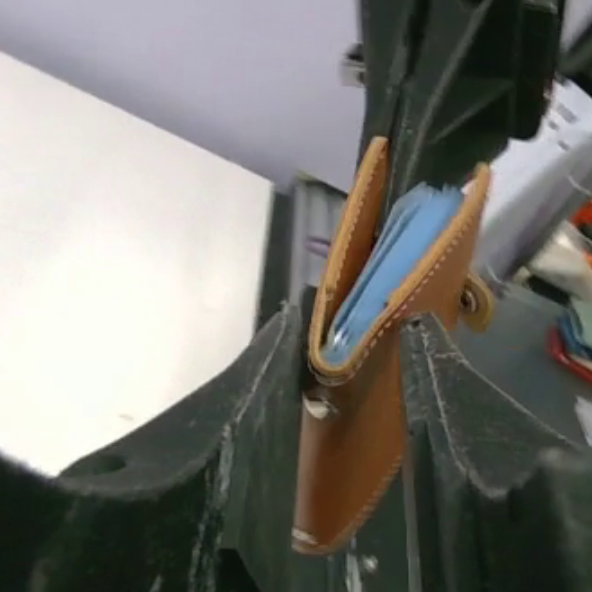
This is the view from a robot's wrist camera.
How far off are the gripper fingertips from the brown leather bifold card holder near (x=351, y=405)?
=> That's about 1.6 cm.
